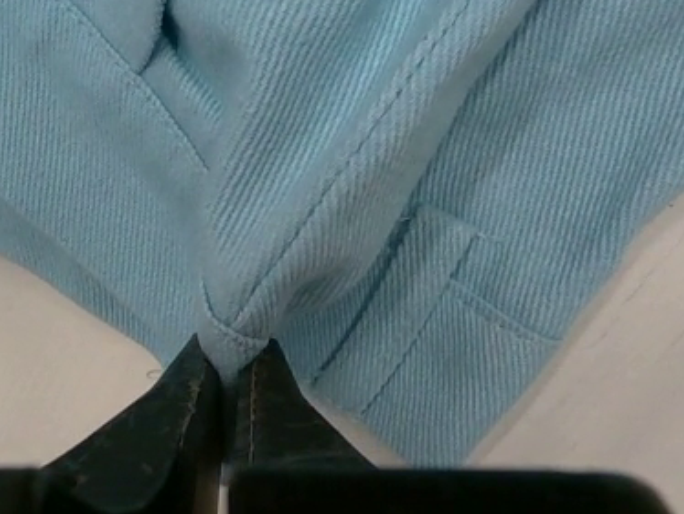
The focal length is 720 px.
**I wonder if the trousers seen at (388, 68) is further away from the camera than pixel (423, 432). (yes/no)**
no

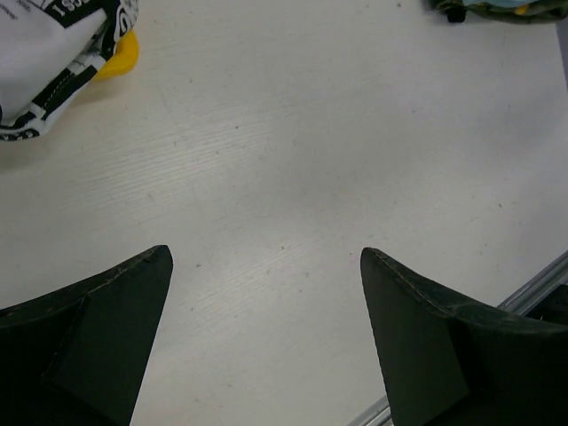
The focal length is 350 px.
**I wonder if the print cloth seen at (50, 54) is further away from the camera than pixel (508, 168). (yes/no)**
no

